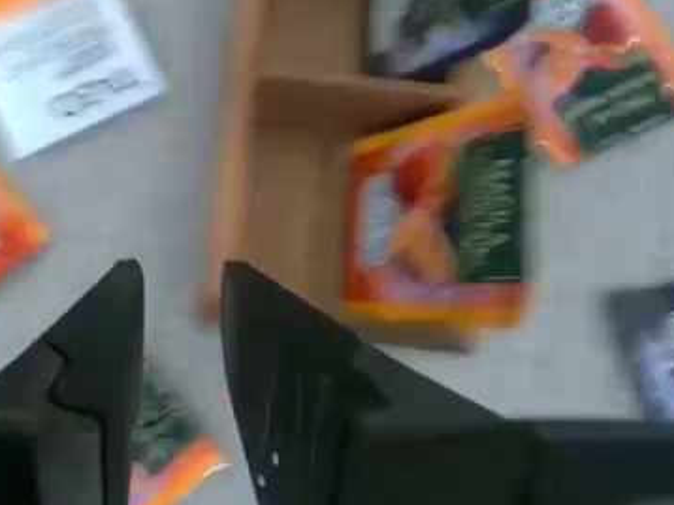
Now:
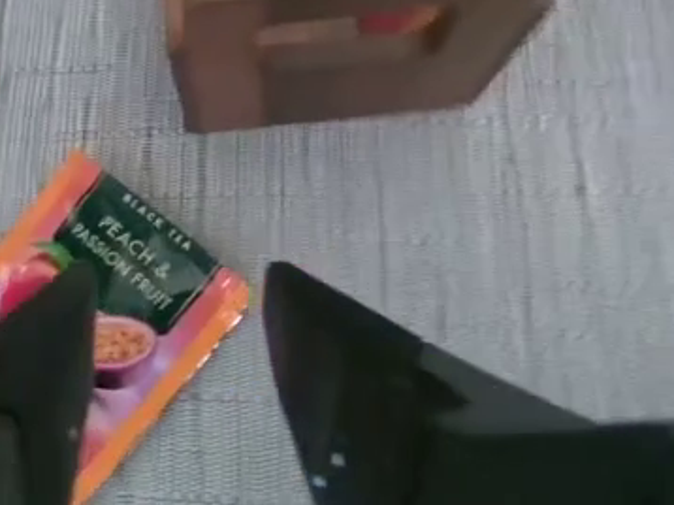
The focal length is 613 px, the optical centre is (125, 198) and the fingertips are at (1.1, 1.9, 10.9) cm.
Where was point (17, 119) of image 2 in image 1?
[67, 277]
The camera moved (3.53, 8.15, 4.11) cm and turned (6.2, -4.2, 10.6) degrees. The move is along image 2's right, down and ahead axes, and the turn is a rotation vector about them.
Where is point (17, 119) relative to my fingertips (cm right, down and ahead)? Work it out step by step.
In image 1: (67, 277)
Lens distortion: small
Corrected for the turn = (67, 277) rotated by (-6.2, 4.2, -10.6) degrees = (133, 350)
Parallax in y = 350 - 119 = 231 px
Pixels from centre = 350 - 198 = 152 px
Depth = (focal length * move down - pixels from centre * move ahead) / parallax = (613 * 8.15 - 152 * 4.11) / 231 = (4995.95 - 624.72) / 231 = 4371.23 / 231 = 18.9 cm
Right of the camera = (x - centre x) * depth / focal length = (17 - 125) * 18.9 / 613 = -3.3 cm
Down from the camera = (y - centre y) * depth / focal length = (119 - 198) * 18.9 / 613 = -2.4 cm
From the fingertips = (right, down, depth) - fingertips = (-3.3, -2.4, 18.9) - (1.1, 1.9, 10.9) = (-4.4, -4.3, 8.0) cm
Between the fingers? no
